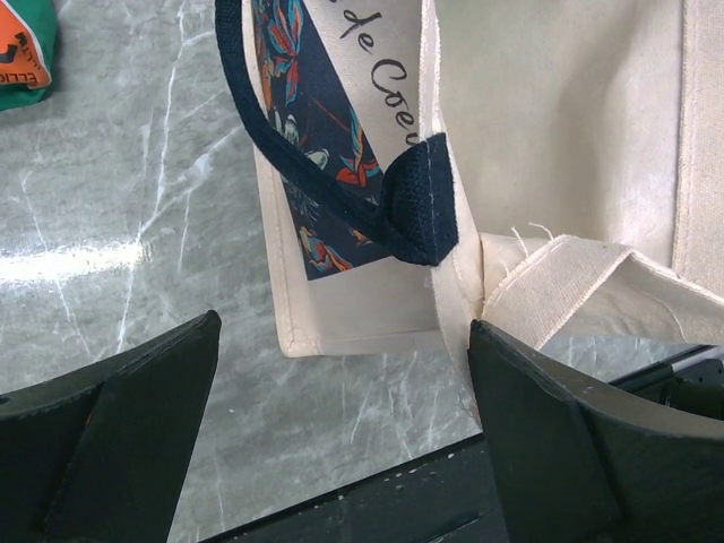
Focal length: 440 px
What is the depth value of the spot at pixel x=429, y=195?
(A) 77 mm (B) 123 mm
=> B
depth from camera for the spot at pixel x=145, y=445
(A) 99 mm (B) 155 mm
=> A
Give the depth of the spot at pixel x=379, y=466 relative to the camera.
(A) 45 mm (B) 180 mm (C) 90 mm (D) 360 mm
=> D
Checking: how far is the spot at pixel x=429, y=195 from the spot at pixel x=122, y=493?
(A) 101 mm (B) 46 mm (C) 68 mm
=> A
